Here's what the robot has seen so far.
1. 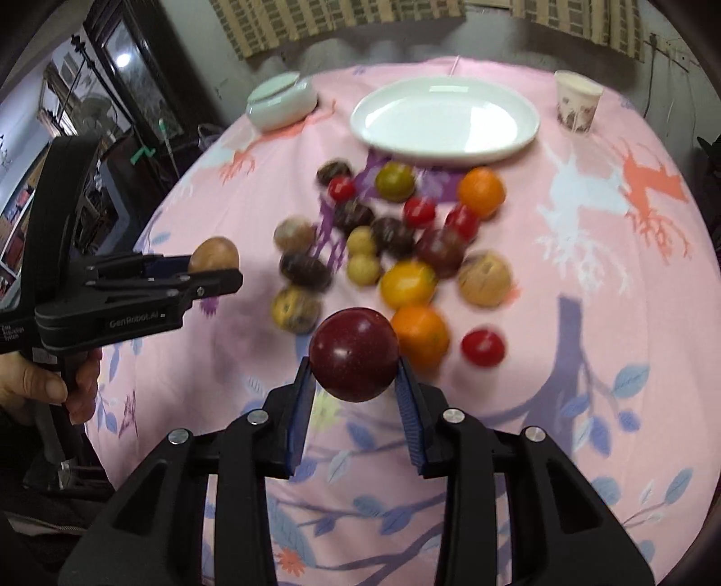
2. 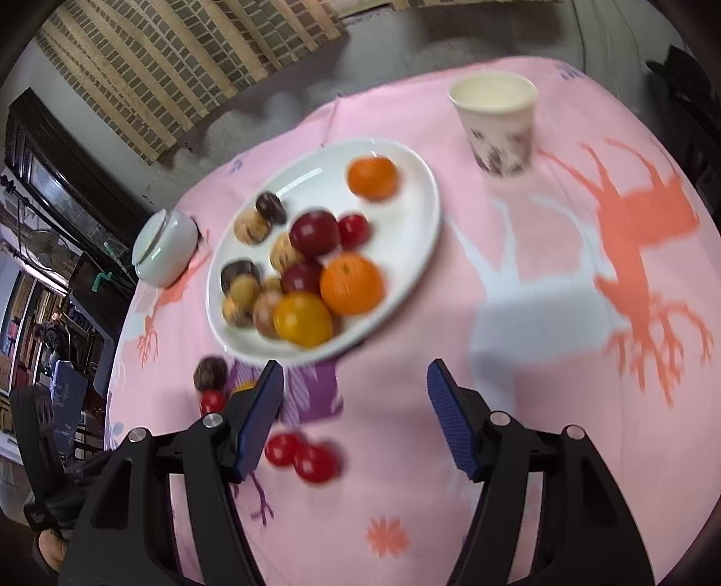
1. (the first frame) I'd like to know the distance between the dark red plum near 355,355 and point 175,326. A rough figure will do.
9cm.
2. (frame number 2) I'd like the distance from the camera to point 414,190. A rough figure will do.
23cm.
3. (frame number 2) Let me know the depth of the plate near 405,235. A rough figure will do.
22cm.
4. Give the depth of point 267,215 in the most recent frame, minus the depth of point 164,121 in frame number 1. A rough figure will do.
-74cm.
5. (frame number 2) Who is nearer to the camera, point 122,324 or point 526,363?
Point 526,363.
